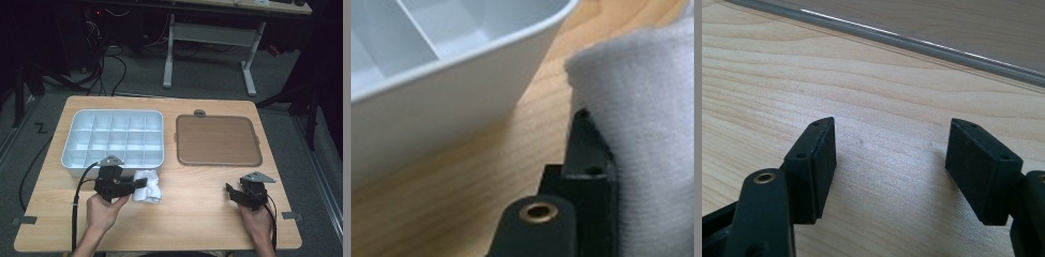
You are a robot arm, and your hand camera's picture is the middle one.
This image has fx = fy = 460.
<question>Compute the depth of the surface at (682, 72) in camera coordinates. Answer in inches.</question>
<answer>3.1 in</answer>
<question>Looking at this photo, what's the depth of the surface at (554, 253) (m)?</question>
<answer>0.063 m</answer>
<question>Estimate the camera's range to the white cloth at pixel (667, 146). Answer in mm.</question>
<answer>81 mm</answer>
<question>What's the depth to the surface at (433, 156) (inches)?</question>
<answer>11.0 in</answer>
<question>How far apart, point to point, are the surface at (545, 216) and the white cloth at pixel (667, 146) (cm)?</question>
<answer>2.6 cm</answer>
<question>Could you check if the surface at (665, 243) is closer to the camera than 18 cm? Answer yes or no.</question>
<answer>yes</answer>
